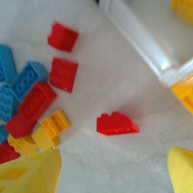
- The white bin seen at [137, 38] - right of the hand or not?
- yep
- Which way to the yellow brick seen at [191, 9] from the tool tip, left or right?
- right
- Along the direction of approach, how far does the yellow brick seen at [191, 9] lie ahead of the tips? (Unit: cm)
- 10.9cm
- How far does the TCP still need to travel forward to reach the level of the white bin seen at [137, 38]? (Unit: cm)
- 10.6cm
